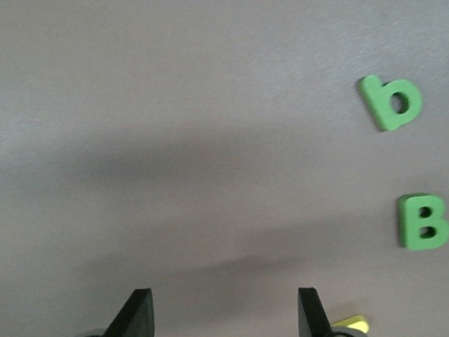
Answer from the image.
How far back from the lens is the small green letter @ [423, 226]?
Around 206 millimeters.
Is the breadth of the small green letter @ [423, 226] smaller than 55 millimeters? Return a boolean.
True
